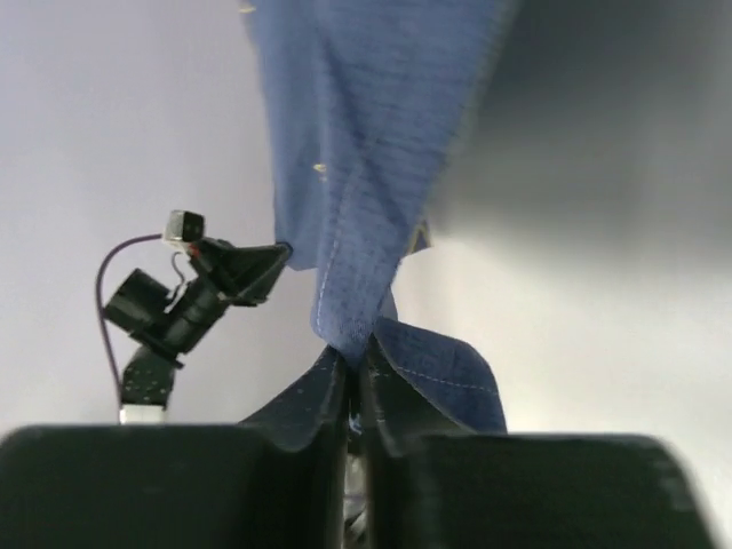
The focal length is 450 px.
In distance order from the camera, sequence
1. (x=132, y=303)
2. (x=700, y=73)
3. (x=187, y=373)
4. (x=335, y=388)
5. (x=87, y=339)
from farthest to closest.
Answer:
1. (x=187, y=373)
2. (x=87, y=339)
3. (x=132, y=303)
4. (x=700, y=73)
5. (x=335, y=388)

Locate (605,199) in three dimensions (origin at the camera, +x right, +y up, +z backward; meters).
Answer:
(0.106, 0.035, -0.197)

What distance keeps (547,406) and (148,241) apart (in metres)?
0.743

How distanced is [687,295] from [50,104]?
2.848 feet

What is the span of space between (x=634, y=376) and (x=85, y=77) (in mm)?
842

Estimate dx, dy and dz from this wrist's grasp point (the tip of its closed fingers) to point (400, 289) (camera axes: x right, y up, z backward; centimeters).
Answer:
(4.6, 0.6, -40.0)

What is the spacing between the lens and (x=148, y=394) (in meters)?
0.561

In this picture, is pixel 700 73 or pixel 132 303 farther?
pixel 132 303

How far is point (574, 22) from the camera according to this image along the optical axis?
18.8 cm

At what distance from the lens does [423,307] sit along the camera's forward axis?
0.479 m

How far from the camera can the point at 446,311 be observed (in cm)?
41.8

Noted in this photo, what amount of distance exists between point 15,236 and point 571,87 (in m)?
0.876

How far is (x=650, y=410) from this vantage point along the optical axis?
0.201m

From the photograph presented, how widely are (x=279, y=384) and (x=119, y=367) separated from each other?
1.046 feet

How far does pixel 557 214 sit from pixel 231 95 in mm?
694

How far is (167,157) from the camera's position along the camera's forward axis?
2.541 ft

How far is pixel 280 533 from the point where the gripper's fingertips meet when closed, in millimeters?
115

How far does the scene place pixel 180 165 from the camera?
78.4cm

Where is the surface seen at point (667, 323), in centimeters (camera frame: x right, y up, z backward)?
(12.3, -1.8, -18.1)

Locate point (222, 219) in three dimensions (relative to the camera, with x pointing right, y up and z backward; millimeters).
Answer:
(-267, 111, -834)

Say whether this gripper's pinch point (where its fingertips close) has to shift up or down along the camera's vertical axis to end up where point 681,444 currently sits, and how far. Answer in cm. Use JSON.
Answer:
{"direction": "down", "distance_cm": 5.1}

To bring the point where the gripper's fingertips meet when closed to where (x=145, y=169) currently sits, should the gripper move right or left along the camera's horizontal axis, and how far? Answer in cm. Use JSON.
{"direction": "left", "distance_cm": 37.8}

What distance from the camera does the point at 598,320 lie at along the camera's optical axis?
22.0cm

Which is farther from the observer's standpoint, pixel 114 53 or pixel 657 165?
pixel 114 53

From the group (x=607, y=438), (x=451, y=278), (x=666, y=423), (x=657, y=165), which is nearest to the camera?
(x=607, y=438)

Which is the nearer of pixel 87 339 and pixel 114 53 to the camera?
pixel 114 53

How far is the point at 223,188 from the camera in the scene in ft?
2.680
